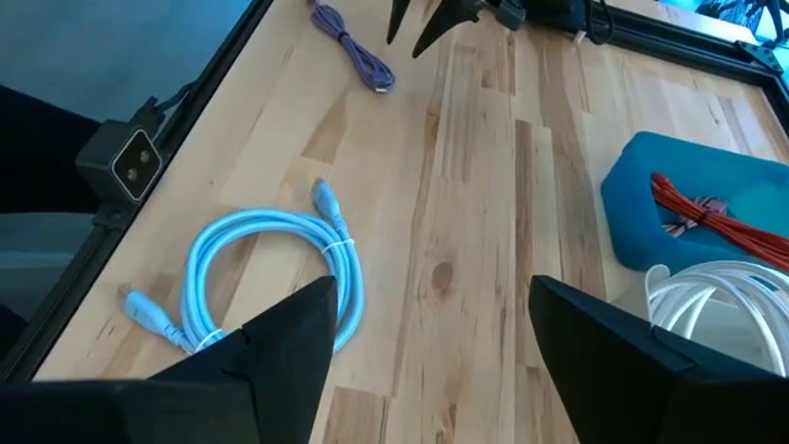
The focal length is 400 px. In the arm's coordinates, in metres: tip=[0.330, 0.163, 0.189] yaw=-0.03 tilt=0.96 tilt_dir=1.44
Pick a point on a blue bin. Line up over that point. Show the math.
Blue bin: at (708, 172)
Where the gripper would land: (376, 411)
Error right in the picture ≈ 0.334 m
Error up in the picture ≈ 0.229 m
Picture right, in the arm's axes = (cos(yaw), sin(yaw)) = (cos(-0.03), sin(-0.03)) = (1.000, -0.030)
Picture up, in the arm's axes = (-sin(yaw), cos(yaw)) = (0.030, 1.000)
Move = error right × picture right + error up × picture up = 0.334 × (1.000, -0.030) + 0.229 × (0.030, 1.000) = (0.341, 0.219) m
Goal = tip + move = (0.330, 0.163) + (0.341, 0.219) = (0.671, 0.382) m
Length of the move = √(0.341² + 0.219²) = 0.405 m
Lined up before moving (within 0.02 m)? 0.405 ≥ 0.02, so no
